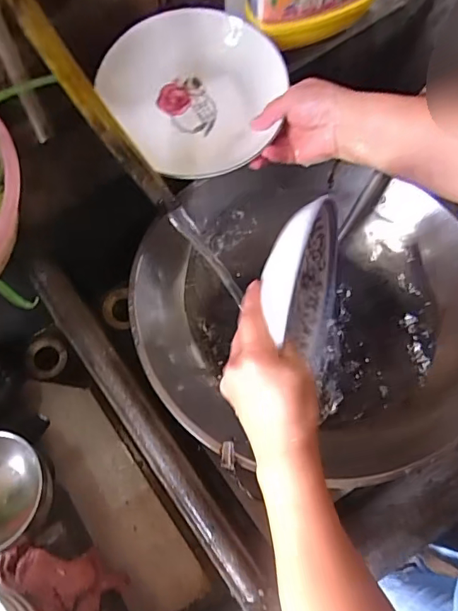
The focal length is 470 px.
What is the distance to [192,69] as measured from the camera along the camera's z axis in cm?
59.6

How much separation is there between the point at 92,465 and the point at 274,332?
33.5 cm

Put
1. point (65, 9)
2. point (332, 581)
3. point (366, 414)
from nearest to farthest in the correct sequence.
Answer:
1. point (332, 581)
2. point (366, 414)
3. point (65, 9)

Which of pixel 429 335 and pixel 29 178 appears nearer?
pixel 29 178

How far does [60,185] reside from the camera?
1.767 ft

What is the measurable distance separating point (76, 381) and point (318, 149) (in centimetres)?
39.9

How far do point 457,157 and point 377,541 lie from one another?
0.33m

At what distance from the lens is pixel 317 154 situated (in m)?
0.54

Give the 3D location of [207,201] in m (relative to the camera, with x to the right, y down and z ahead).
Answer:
(-0.031, -0.117, 0.646)

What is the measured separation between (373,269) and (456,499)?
1.060ft

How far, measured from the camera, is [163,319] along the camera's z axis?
59.0 centimetres

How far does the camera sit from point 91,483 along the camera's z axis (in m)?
0.54

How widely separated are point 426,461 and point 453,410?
0.335 ft

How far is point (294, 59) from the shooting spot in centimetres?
63.1

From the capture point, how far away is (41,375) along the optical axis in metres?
0.63

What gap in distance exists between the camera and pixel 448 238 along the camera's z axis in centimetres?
65.0

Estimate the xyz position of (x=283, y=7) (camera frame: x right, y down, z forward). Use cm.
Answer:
(5.2, -29.4, 58.6)

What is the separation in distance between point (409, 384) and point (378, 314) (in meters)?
0.10

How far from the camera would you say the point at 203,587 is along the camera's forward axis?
1.671ft

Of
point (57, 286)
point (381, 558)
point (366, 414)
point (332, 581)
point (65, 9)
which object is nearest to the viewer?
point (332, 581)

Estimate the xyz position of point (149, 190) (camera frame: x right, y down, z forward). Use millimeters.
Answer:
(-82, -102, 498)

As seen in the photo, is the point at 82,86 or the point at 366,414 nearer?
the point at 82,86
